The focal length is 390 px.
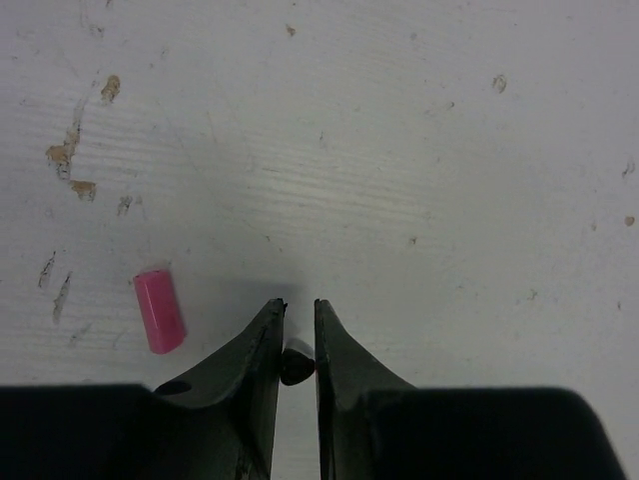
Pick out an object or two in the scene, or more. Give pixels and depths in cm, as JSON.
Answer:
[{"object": "pink pen cap", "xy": [160, 310], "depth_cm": 14.7}, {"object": "small dark pen cap", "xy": [297, 362], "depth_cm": 15.5}]

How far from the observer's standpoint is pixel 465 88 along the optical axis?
17.4 centimetres

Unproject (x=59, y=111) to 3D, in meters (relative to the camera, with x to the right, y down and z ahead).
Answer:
(-0.095, -0.047, 0.137)

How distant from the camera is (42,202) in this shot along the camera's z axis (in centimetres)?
13.9

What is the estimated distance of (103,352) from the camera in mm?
151

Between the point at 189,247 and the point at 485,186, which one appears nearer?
the point at 189,247

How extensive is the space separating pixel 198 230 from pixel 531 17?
17.8 centimetres

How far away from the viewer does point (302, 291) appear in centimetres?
16.7

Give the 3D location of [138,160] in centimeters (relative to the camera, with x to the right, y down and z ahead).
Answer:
(-7.0, -3.1, 14.5)

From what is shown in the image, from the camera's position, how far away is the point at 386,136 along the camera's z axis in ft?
0.551

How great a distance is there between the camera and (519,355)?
20.1 cm

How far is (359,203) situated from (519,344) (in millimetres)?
114

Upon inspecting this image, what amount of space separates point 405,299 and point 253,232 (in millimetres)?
76

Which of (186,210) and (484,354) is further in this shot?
(484,354)

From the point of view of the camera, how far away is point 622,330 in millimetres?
216

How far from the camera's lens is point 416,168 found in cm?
17.3

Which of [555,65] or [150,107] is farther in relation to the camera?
[555,65]
